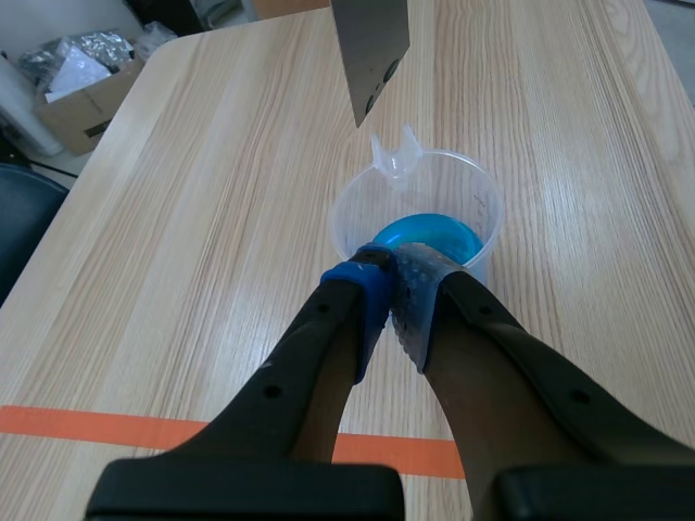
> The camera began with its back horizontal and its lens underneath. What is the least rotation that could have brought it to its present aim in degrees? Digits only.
36
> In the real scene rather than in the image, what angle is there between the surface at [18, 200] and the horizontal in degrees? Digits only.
63
